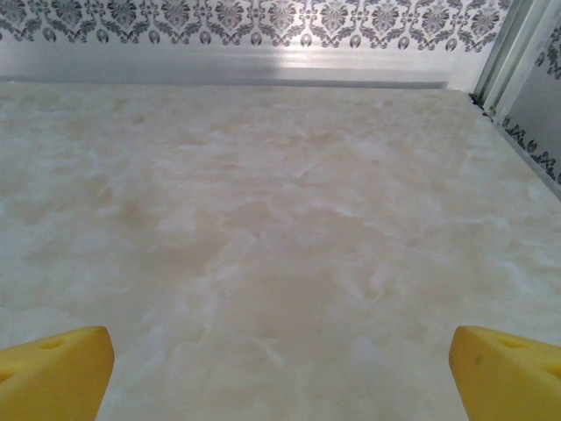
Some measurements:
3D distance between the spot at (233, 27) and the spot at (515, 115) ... 0.365 m
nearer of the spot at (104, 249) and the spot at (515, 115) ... the spot at (104, 249)
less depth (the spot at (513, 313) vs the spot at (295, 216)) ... the spot at (513, 313)
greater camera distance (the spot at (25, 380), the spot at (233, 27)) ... the spot at (233, 27)
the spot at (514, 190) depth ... 0.288 m
